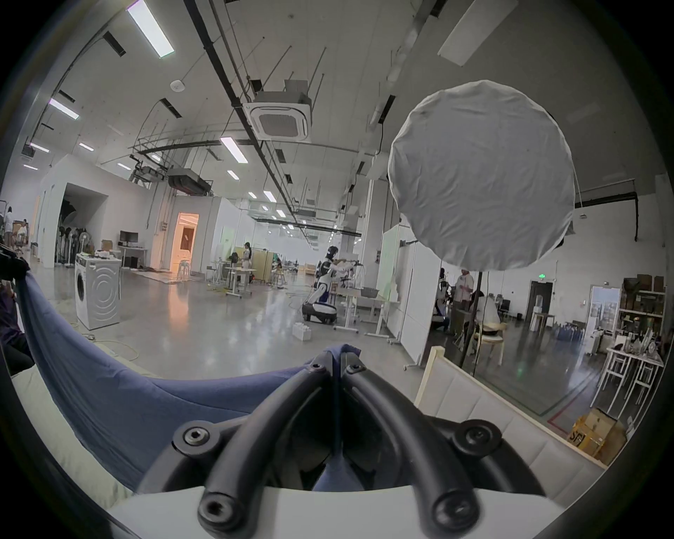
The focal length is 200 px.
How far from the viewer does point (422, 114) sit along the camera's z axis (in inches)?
22.07

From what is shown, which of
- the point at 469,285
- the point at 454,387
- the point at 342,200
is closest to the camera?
the point at 454,387

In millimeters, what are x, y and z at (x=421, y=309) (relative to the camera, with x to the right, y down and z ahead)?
(1171, 550, 2593)

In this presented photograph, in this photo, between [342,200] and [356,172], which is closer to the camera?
[356,172]

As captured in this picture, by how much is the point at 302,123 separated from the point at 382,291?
3310 mm

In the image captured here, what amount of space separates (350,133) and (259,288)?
18.498 ft

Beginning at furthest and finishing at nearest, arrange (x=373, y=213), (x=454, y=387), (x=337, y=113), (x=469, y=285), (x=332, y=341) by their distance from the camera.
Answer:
(x=373, y=213), (x=337, y=113), (x=469, y=285), (x=332, y=341), (x=454, y=387)

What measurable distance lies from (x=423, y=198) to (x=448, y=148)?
0.253 metres

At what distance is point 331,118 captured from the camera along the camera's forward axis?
4.357 metres

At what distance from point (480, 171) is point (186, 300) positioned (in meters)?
4.995

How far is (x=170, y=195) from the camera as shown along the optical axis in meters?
5.362

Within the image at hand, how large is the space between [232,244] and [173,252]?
2.358 m

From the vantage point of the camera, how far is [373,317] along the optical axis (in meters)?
4.961

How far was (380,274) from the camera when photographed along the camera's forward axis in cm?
429.6

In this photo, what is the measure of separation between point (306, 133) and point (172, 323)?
146.34 inches

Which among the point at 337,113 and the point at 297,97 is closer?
the point at 297,97

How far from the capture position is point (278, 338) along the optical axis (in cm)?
286.6

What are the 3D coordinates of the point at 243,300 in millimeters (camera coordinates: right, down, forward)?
(-2370, 767, 4665)

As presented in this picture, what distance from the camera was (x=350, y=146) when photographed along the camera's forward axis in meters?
5.478

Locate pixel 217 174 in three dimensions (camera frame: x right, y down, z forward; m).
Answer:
(-4.537, -3.598, 6.088)

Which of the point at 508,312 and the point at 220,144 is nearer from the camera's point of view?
the point at 220,144

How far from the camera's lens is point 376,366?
2363mm

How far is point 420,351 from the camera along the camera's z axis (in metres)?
2.338
